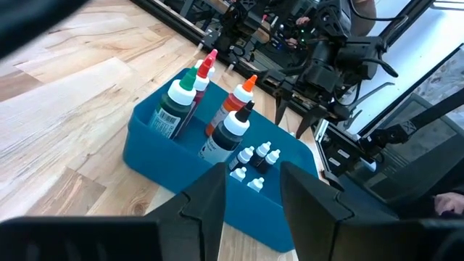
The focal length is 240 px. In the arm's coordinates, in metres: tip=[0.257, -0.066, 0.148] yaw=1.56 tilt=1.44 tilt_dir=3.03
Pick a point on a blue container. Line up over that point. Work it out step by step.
Blue container: pixel (162, 158)
Going straight down, the gripper lands: below the picture
Offset right in the picture ≈ -0.027 m
Offset up in the picture ≈ 0.117 m
Picture right, in the arm's axes = (cos(yaw), sin(yaw)) = (cos(1.56), sin(1.56)) = (0.011, 1.000)
Picture up, in the arm's axes = (-sin(yaw), cos(yaw)) = (-1.000, 0.011)
Move = offset right * picture right + offset up * picture up = -0.027 * (0.011, 1.000) + 0.117 * (-1.000, 0.011) = (-0.117, -0.026) m
Goal = tip + move = (0.257, -0.066) + (-0.117, -0.026) = (0.140, -0.092) m
Distance to move = sqrt((-0.117)^2 + (-0.026)^2) = 0.120 m
Already lined up (within 0.02 m)? 0.120 >= 0.02, so no
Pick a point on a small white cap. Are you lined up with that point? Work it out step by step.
Small white cap: pixel (243, 95)
Going straight down, the gripper lands: below the picture
Offset right in the picture ≈ 0.034 m
Offset up in the picture ≈ 0.246 m
Picture right, in the arm's axes = (cos(yaw), sin(yaw)) = (cos(1.56), sin(1.56)) = (0.011, 1.000)
Picture up, in the arm's axes = (-sin(yaw), cos(yaw)) = (-1.000, 0.011)
Move = offset right * picture right + offset up * picture up = 0.034 * (0.011, 1.000) + 0.246 * (-1.000, 0.011) = (-0.246, 0.037) m
Goal = tip + move = (0.257, -0.066) + (-0.246, 0.037) = (0.011, -0.029) m
Distance to move = sqrt((-0.246)^2 + 0.037^2) = 0.249 m
Lined up (within 0.02 m)? 0.249 >= 0.02, so no
